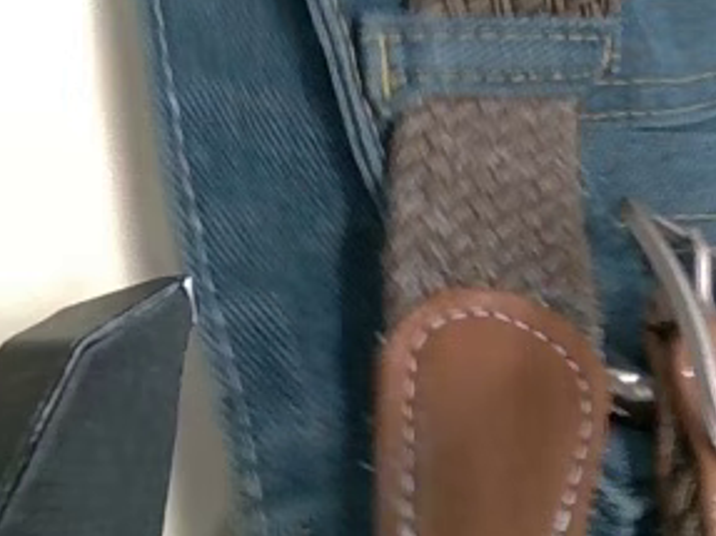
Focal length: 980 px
What's the depth to the spot at pixel (305, 310)?
A) 209 mm
B) 132 mm
B)
how far apart the spot at pixel (512, 150) and the spot at pixel (537, 307)
A) 106 mm
B) 52 mm
C) 26 mm
D) 213 mm
C)
How far away from the viewer does the spot at pixel (290, 103) sit?
A) 397 mm
B) 237 mm
C) 141 mm
C)
